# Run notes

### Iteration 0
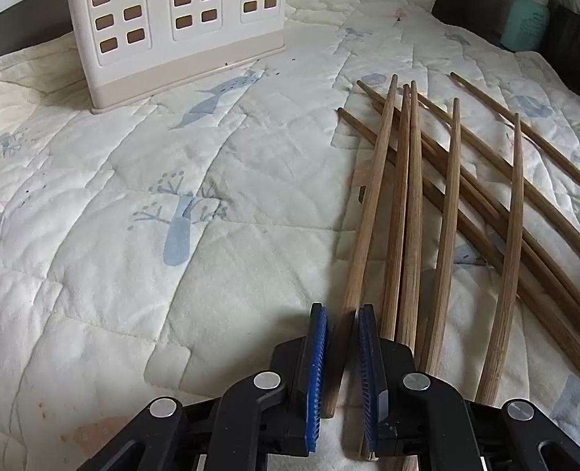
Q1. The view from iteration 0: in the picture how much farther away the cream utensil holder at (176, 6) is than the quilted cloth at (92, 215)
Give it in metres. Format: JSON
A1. {"answer_m": 0.043}


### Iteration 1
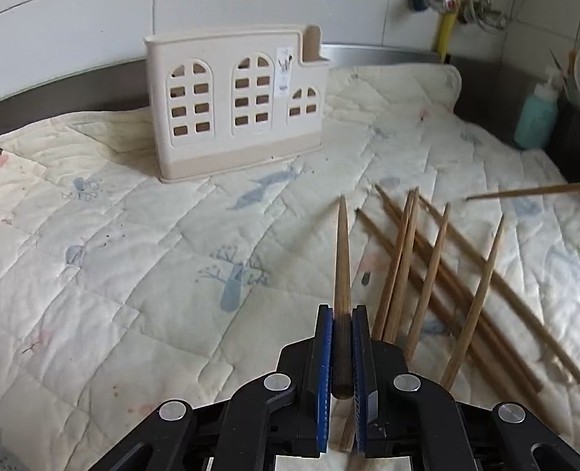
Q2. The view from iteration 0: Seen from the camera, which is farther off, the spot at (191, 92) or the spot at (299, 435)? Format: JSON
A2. {"answer": "spot at (191, 92)"}


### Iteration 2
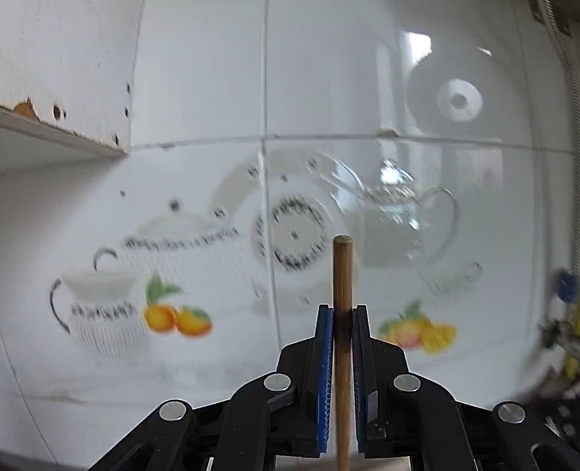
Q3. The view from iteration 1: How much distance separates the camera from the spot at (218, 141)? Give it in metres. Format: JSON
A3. {"answer_m": 0.324}

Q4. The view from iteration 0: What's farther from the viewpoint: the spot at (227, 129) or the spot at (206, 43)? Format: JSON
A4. {"answer": "spot at (206, 43)"}

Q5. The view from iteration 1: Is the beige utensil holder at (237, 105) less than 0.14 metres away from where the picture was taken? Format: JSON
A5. {"answer": false}

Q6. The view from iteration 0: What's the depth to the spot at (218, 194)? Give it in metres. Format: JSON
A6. {"answer_m": 0.169}

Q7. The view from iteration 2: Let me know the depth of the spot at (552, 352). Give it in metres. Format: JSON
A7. {"answer_m": 0.382}

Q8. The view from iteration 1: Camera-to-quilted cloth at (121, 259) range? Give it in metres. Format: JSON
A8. {"answer_m": 0.241}

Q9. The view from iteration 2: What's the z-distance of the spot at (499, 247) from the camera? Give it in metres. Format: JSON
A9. {"answer_m": 0.340}

